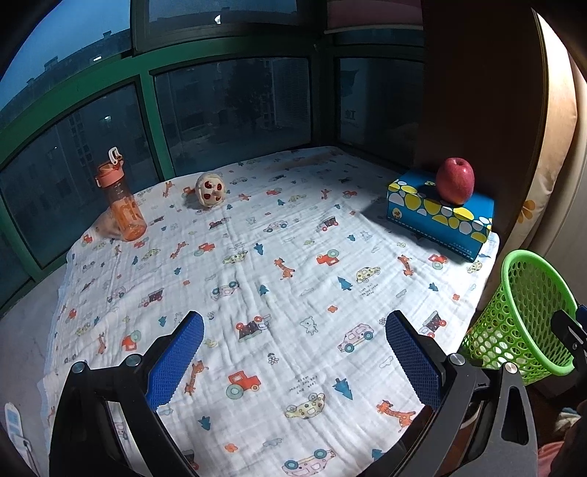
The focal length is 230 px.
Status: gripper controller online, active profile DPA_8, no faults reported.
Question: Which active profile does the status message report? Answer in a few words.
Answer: DPA_8

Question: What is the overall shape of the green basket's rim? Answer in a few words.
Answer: Round, like a ring

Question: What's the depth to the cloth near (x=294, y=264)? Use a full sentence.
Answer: Looking through the camera, the cloth near (x=294, y=264) is about 38.4 centimeters away.

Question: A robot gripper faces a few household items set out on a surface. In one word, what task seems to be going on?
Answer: Manipulation

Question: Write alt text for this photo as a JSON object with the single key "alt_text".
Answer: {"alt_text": "A robot gripper in front of a surface covered with a printed white cloth, with several household items on it and windows behind."}

